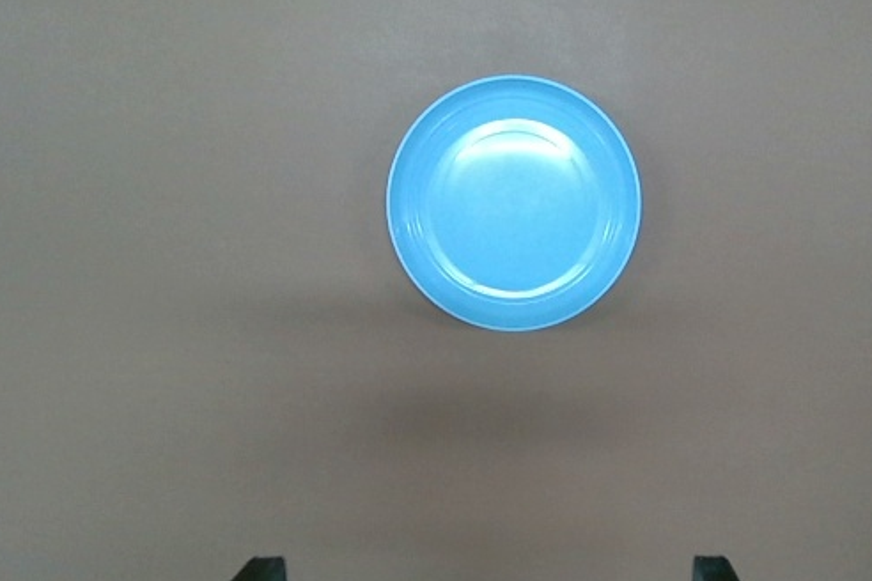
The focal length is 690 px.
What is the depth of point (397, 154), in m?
0.518
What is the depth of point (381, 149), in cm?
53.7
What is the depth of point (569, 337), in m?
0.580
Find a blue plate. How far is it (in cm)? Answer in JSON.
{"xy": [513, 181], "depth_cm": 54.5}
